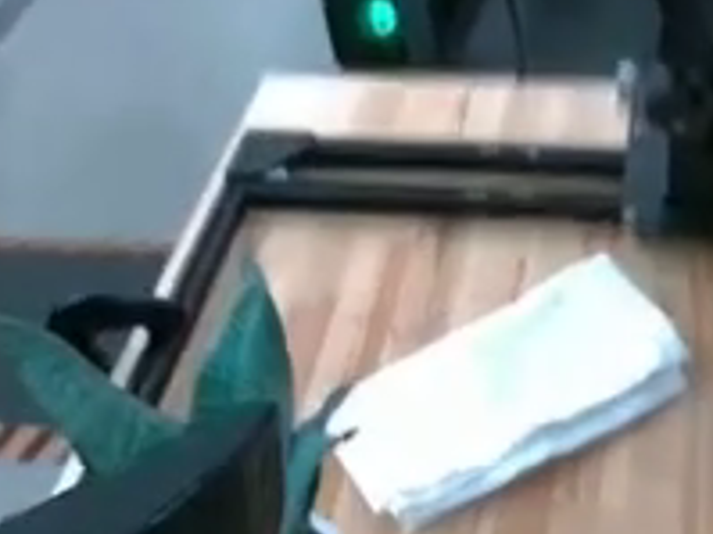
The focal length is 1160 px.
<question>Find how much deeper point x=69, y=84 is than point x=553, y=439 in this image.
A) 417cm B) 220cm C) 792cm D) 116cm</question>
<answer>B</answer>
<question>From the camera, how far is point x=155, y=213?
A) 251cm B) 159cm C) 101cm</question>
<answer>A</answer>
<question>Compared with point x=532, y=62, is point x=352, y=482 closer to the camera?
A) No B) Yes</question>
<answer>B</answer>
